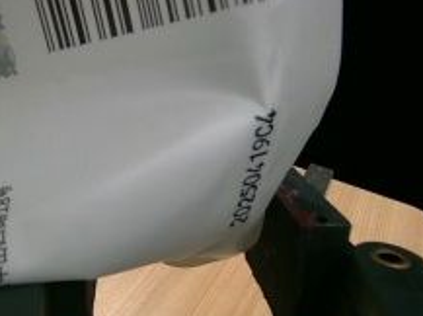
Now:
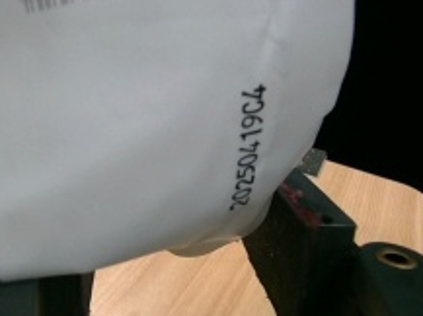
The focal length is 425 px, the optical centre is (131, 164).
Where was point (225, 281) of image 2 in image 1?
[230, 309]
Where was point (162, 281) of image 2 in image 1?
[167, 308]
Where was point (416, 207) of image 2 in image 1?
out of view
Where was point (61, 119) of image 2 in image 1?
[71, 207]
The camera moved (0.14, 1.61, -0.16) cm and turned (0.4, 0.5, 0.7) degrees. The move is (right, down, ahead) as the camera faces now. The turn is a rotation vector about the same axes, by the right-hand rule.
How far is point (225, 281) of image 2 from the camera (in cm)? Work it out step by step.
Same point in image 1: (230, 309)
Lens distortion: small
Without the rotation = (230, 309) rotated by (-0.4, -0.5, -0.7) degrees = (228, 311)
Parallax in y = 311 - 281 = 30 px
Pixels from centre = 311 - 164 = 147 px
Depth = (focal length * move down - pixels from centre * move ahead) / parallax = (425 * 1.61 - 147 * (-0.16)) / 30 = (684.25 - (-23.52)) / 30 = 707.77 / 30 = 23.6 cm
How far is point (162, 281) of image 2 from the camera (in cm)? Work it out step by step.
Same point in image 1: (167, 308)
Lens distortion: small
Without the rotation = (167, 308) rotated by (-0.4, -0.5, -0.7) degrees = (165, 311)
Parallax in y = 311 - 281 = 30 px
Pixels from centre = 311 - 164 = 147 px
Depth = (focal length * move down - pixels from centre * move ahead) / parallax = (425 * 1.61 - 147 * (-0.16)) / 30 = (684.25 - (-23.52)) / 30 = 707.77 / 30 = 23.6 cm
